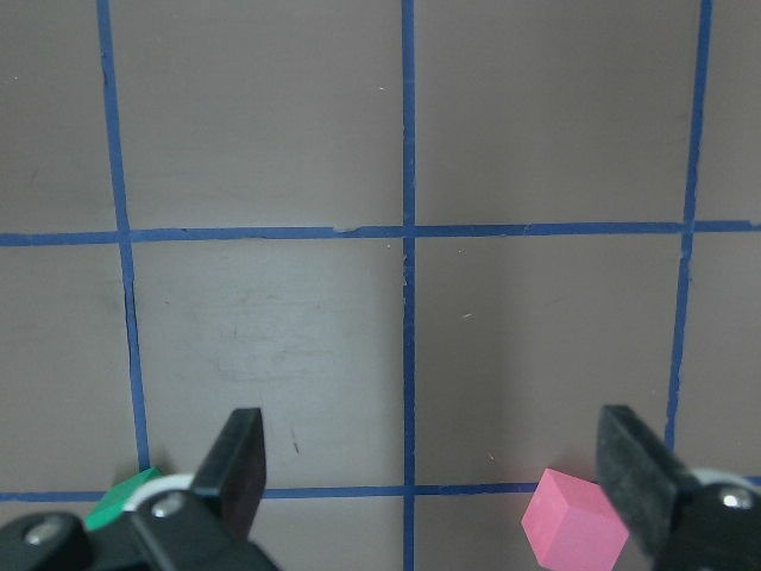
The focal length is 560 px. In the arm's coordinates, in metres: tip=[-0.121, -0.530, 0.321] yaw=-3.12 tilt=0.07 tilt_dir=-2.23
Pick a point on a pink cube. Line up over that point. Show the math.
Pink cube: pixel (574, 528)
Where the gripper would land: (396, 272)
Offset right in the picture ≈ 0.139 m
Offset up in the picture ≈ -0.204 m
Picture right, in the arm's axes = (cos(yaw), sin(yaw)) = (cos(-3.12), sin(-3.12)) = (-1.000, -0.022)
Picture up, in the arm's axes = (-sin(yaw), cos(yaw)) = (0.022, -1.000)
Move = offset right × picture right + offset up × picture up = 0.139 × (-1.000, -0.022) + (-0.204) × (0.022, -1.000) = (-0.143, 0.201) m
New position = tip + move = (-0.121, -0.530) + (-0.143, 0.201) = (-0.264, -0.329) m
Distance to move = √((-0.143)² + 0.201²) = 0.247 m
Lined up before the move (within 0.02 m)? 0.247 ≥ 0.02, so no
